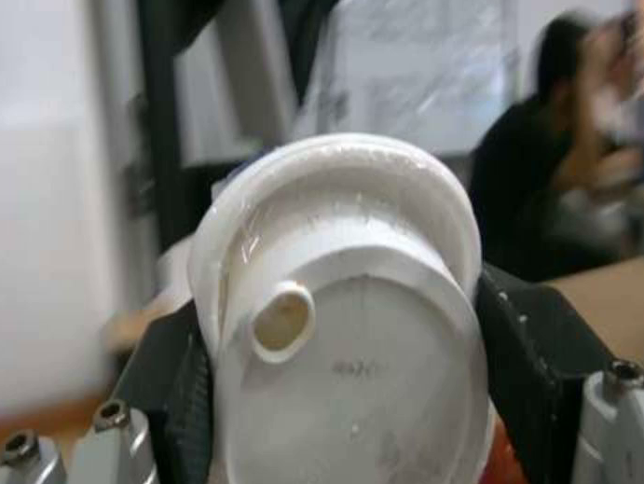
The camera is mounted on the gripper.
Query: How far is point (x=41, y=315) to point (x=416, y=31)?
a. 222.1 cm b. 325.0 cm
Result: a. 222.1 cm
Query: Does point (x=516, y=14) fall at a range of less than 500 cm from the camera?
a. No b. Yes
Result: b. Yes
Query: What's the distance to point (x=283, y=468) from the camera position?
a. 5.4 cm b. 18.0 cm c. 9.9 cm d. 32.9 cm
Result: c. 9.9 cm
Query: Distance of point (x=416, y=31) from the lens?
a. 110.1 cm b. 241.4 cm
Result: b. 241.4 cm
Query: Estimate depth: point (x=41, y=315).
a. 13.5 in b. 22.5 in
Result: b. 22.5 in
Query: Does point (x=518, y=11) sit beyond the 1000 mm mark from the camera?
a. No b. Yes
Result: b. Yes
